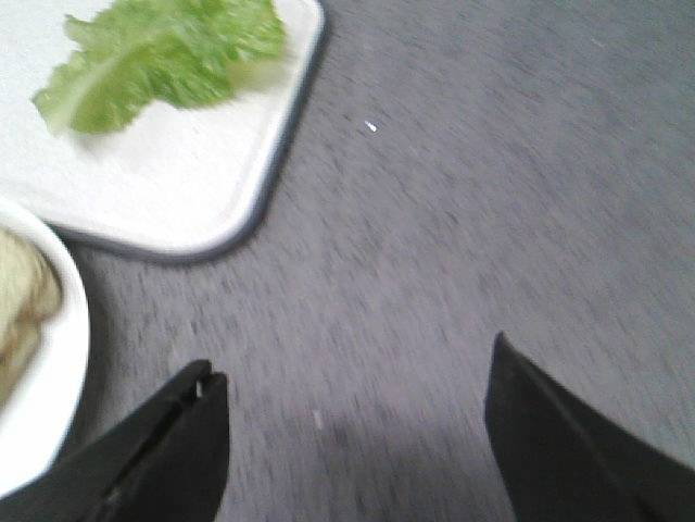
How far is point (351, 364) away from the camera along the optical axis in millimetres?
262

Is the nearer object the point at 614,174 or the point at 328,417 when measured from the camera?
the point at 328,417

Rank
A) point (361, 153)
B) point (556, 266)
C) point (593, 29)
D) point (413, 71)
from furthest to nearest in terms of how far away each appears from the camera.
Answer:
point (593, 29), point (413, 71), point (361, 153), point (556, 266)

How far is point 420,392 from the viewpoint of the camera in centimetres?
25.9

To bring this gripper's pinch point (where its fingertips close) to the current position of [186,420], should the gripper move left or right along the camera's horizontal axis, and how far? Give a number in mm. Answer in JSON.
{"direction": "left", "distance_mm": 30}

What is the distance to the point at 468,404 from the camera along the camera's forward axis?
0.258 meters

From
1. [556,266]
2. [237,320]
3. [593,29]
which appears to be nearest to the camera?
[237,320]

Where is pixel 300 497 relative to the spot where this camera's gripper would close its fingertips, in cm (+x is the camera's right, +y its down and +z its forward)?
(-2.2, 7.3, 11.1)

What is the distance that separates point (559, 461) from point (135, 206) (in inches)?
10.19

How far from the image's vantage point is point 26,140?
30.5 cm

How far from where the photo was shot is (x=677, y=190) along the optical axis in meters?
0.352

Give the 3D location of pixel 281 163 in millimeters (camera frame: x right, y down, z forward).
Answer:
(-38, -51, 323)

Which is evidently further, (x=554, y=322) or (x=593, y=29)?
(x=593, y=29)

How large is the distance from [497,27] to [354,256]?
0.820ft

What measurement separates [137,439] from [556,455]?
64 millimetres

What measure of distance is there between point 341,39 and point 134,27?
14.2 centimetres

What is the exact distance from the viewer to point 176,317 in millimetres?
264

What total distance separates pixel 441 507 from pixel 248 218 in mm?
170

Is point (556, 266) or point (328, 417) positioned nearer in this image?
point (328, 417)

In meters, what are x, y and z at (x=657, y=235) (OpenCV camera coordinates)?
(0.192, -0.008, 0.330)

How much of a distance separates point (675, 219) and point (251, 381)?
10.96 inches

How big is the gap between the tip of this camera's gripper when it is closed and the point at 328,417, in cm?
13.9

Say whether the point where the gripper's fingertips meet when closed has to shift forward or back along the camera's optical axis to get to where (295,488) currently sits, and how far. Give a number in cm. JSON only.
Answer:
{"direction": "forward", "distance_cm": 11.3}

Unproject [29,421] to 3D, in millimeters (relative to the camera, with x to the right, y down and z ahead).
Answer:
(-130, 71, 223)

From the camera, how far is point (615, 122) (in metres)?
0.381

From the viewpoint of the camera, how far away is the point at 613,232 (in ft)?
1.072

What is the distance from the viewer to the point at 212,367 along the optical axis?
0.350ft
